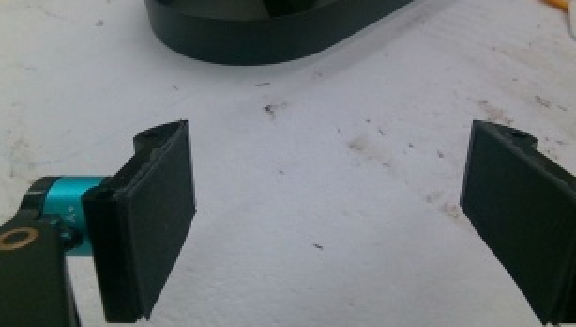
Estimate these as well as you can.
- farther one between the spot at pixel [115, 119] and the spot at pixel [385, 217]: The spot at pixel [115, 119]
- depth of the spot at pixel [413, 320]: 14 cm
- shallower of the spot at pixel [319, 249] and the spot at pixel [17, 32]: The spot at pixel [319, 249]
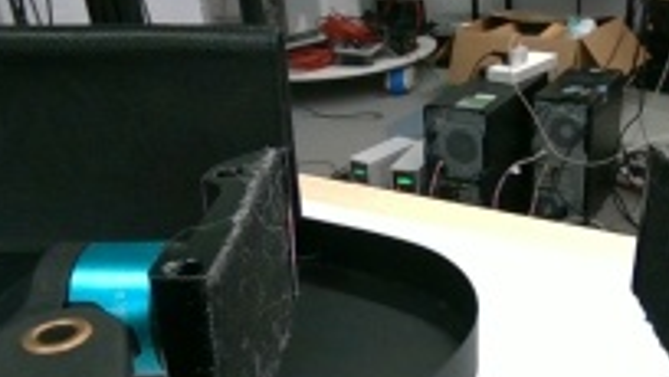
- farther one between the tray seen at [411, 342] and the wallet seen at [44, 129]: The tray
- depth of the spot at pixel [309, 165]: 237 cm
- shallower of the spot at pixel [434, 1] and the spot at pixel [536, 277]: The spot at pixel [536, 277]
